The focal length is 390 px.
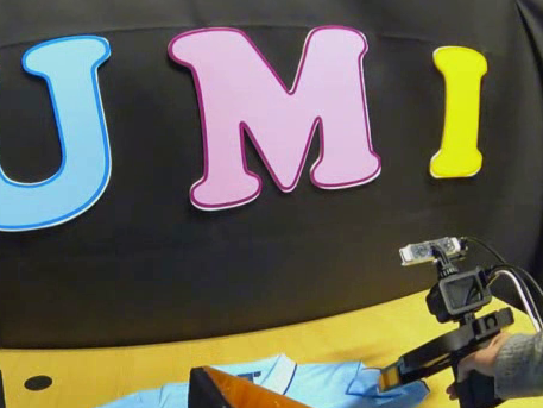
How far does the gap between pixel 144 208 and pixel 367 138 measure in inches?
16.77

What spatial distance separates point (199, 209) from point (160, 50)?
11.60 inches

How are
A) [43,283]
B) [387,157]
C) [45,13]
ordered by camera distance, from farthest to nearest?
[387,157]
[43,283]
[45,13]

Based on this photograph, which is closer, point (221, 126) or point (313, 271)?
point (221, 126)

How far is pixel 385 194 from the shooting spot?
73.1cm

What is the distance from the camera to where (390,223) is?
2.485 feet

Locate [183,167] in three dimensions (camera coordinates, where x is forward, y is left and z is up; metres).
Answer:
(0.582, 0.137, 0.066)

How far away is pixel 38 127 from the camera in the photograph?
48.3cm

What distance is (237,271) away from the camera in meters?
0.68

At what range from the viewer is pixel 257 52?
586mm

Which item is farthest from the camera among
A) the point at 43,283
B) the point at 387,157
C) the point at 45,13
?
the point at 387,157

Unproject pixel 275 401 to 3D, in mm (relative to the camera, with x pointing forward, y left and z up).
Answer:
(121, -9, -78)

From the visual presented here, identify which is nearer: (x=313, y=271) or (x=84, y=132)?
(x=84, y=132)

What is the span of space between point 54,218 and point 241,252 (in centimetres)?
32.9

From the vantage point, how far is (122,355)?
0.65 metres

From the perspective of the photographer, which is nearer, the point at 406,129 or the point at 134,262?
the point at 134,262

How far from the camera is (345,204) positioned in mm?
704

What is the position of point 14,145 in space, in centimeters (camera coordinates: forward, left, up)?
(47.3, 38.1, 10.6)

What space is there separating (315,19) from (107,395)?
2.661ft

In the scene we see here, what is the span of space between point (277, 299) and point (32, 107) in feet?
1.93

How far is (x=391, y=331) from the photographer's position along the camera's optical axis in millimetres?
727

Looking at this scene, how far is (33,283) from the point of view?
0.55 m

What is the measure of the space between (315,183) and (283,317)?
30.4cm
